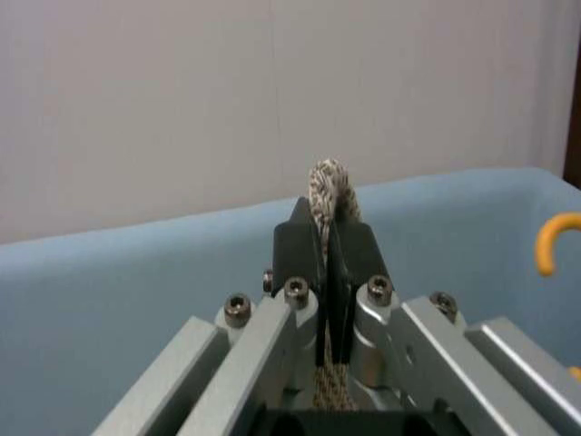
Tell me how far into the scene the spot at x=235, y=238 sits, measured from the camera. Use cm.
Roughly 59.8 centimeters
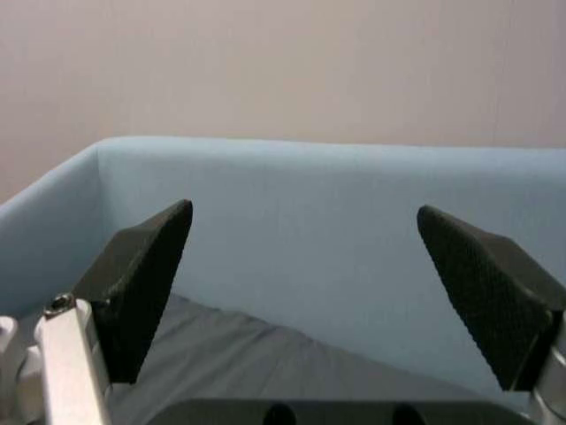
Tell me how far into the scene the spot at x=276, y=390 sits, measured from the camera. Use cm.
Roughly 53.1 centimeters
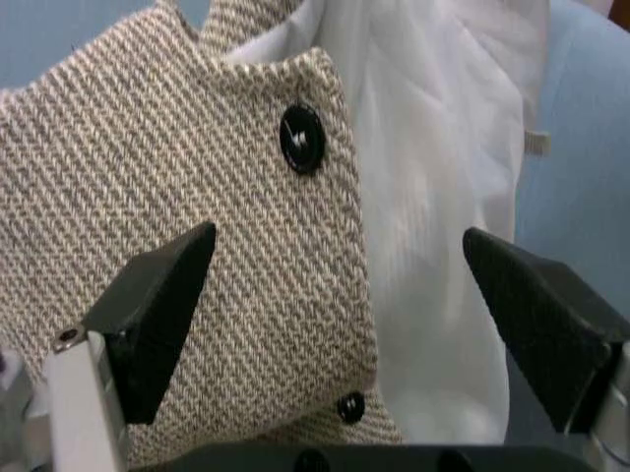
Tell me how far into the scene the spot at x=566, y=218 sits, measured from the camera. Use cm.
Roughly 48.4 centimeters
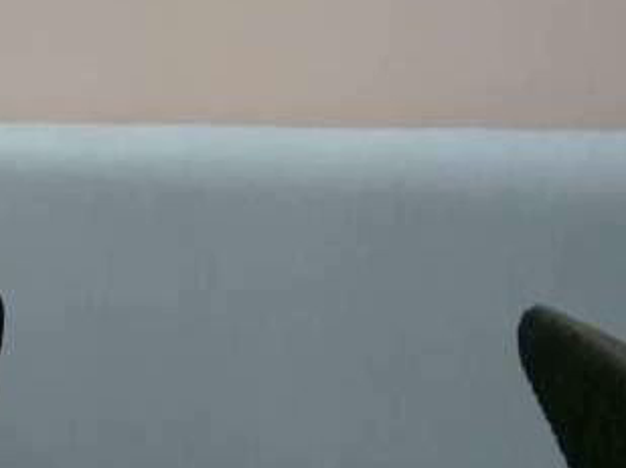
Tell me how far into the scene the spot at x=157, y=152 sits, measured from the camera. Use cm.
Roughly 57.0 centimeters
